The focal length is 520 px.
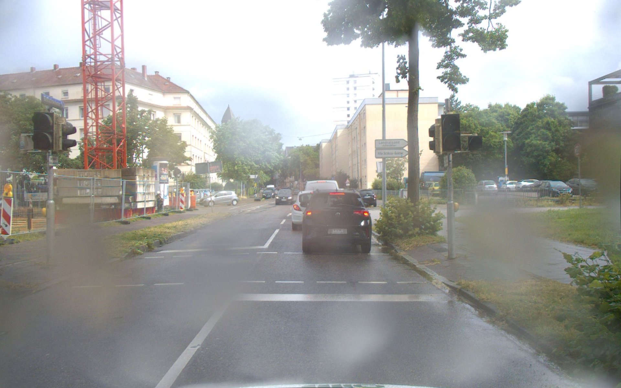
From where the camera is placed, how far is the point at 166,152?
4521 centimetres

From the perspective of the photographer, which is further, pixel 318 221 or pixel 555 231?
pixel 555 231

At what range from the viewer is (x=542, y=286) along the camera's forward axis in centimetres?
735

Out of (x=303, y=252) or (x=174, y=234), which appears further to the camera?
(x=174, y=234)

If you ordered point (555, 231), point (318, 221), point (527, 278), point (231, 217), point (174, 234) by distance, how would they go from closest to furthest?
point (527, 278) < point (318, 221) < point (555, 231) < point (174, 234) < point (231, 217)

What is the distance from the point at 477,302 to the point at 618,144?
2226cm

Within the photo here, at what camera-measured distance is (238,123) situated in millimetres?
70096

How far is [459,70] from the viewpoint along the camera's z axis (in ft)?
54.2

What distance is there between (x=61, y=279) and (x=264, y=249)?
5104mm

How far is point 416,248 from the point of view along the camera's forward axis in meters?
13.4

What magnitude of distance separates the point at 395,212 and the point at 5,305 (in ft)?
33.8

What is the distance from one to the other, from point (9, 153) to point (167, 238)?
37537 millimetres

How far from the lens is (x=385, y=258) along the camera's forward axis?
501 inches

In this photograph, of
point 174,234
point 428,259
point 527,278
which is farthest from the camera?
point 174,234

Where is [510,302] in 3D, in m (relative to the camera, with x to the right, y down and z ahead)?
(2.46, 1.34, 6.59)

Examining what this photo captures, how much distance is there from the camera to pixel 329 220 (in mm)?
12858

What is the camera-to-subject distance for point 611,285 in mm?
4091

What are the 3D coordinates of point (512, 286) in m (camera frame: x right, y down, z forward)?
(2.86, 1.33, 7.56)

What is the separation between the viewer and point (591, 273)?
487 centimetres

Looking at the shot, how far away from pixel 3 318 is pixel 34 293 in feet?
6.26

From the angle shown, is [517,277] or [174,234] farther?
[174,234]

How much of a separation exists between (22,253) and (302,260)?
679cm

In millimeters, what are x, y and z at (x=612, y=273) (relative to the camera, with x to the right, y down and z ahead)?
(2161, 572, 3798)
